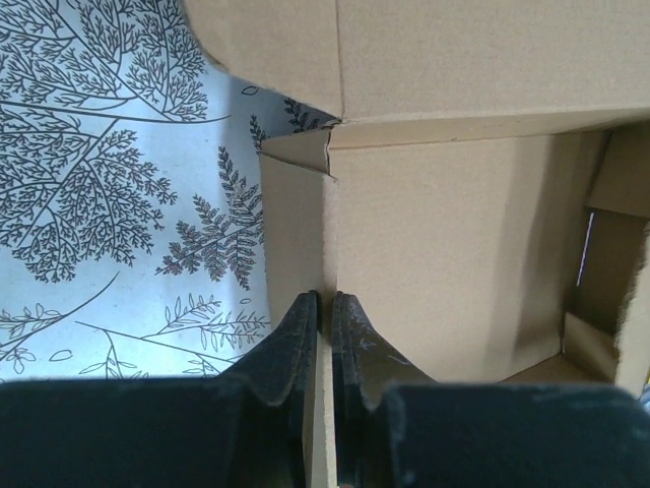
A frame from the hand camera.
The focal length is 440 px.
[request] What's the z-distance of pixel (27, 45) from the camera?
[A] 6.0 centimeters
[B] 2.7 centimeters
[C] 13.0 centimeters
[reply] [C]
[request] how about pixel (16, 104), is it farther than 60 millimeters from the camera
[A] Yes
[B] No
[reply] [A]
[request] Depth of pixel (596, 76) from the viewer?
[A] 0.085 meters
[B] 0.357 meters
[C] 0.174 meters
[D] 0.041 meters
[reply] [C]
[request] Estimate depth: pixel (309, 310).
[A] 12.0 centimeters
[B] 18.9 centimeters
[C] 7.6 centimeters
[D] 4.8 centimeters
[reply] [A]
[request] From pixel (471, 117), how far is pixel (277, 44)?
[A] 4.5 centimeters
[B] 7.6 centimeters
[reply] [B]
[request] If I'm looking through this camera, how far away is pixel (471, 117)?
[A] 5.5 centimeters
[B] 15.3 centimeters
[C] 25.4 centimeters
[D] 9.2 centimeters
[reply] [B]
